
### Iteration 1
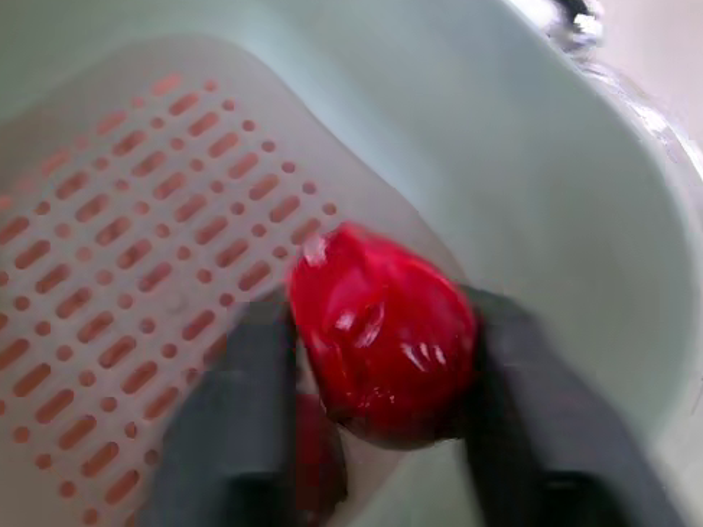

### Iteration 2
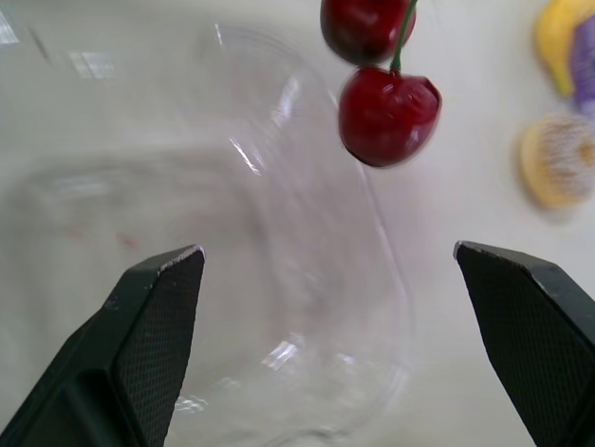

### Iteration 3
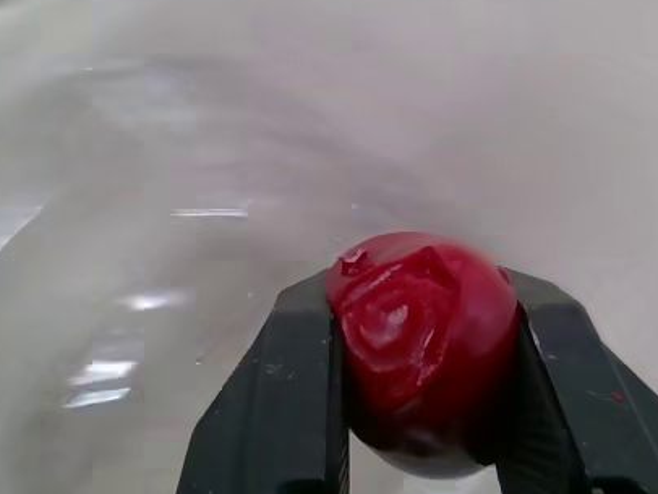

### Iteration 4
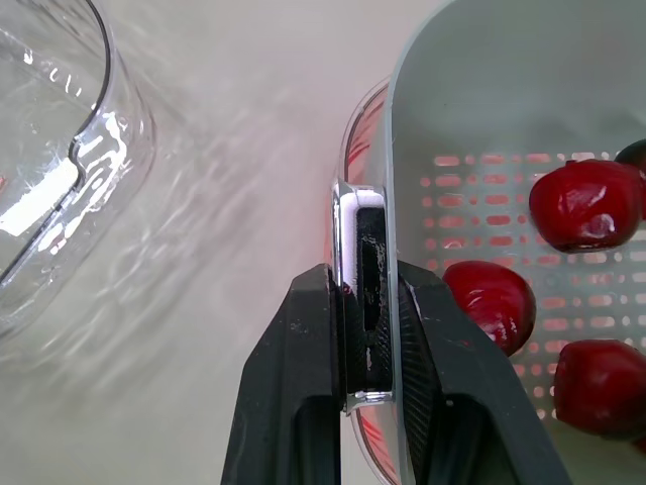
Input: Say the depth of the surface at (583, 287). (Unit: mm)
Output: 150 millimetres
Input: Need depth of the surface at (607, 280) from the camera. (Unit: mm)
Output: 152 millimetres
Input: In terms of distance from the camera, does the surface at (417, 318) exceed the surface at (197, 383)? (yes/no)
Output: no
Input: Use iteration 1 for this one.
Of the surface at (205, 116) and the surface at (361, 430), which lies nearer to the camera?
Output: the surface at (361, 430)
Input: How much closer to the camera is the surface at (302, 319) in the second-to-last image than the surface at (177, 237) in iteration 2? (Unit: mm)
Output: 105 millimetres
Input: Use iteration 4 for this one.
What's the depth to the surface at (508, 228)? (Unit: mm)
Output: 152 millimetres
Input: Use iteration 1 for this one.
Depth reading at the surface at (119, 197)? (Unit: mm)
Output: 149 millimetres
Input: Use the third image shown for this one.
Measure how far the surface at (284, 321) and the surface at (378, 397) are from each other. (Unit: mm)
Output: 14 millimetres
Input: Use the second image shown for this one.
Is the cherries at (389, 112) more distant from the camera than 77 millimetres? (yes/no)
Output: yes
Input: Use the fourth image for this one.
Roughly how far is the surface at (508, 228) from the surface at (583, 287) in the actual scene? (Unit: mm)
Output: 36 millimetres
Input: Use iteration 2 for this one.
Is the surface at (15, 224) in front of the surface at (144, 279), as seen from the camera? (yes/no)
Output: no
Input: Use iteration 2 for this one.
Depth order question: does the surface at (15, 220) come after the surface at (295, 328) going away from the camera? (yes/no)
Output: no
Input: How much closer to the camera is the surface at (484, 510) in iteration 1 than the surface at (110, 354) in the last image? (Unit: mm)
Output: 107 millimetres
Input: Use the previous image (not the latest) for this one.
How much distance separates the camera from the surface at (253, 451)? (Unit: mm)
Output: 60 millimetres
